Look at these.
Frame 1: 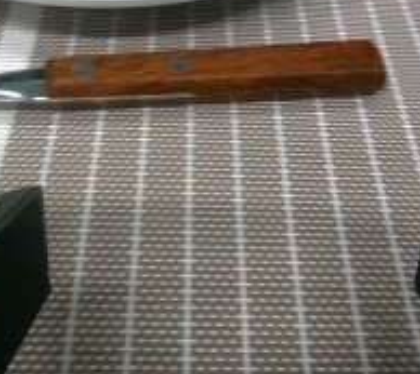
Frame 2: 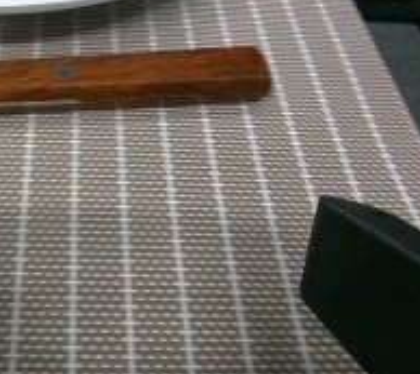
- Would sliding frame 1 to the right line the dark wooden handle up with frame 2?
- No.
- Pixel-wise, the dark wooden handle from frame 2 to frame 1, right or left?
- Right.
